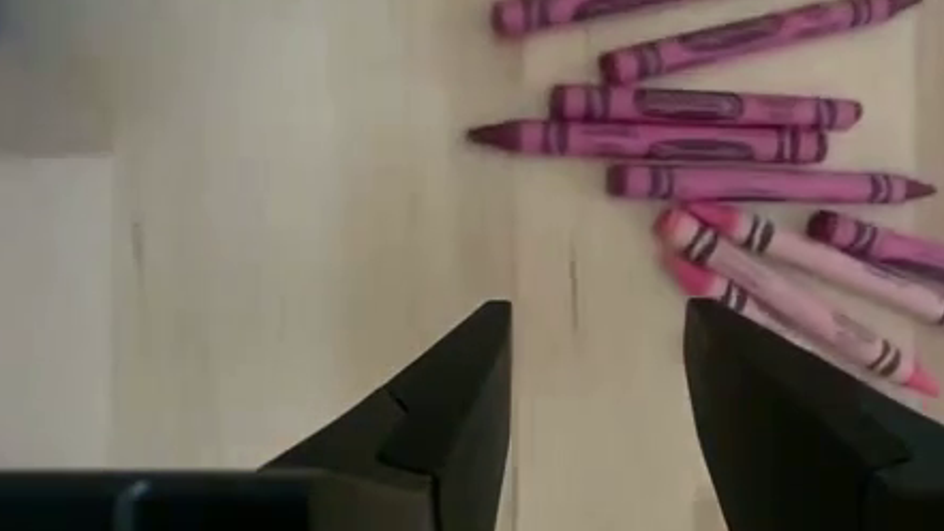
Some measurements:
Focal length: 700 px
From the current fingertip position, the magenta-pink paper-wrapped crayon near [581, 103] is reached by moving 0.1cm left, 2.0cm up and 7.0cm forward.
